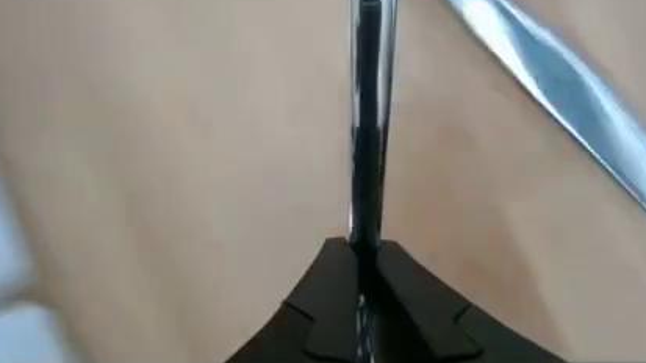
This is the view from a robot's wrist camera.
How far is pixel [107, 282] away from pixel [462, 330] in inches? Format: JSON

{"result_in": 7}

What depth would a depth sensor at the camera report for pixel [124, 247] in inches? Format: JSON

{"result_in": 8}

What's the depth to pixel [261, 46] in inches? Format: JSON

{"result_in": 8}

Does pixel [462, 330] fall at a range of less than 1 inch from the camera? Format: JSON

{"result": false}

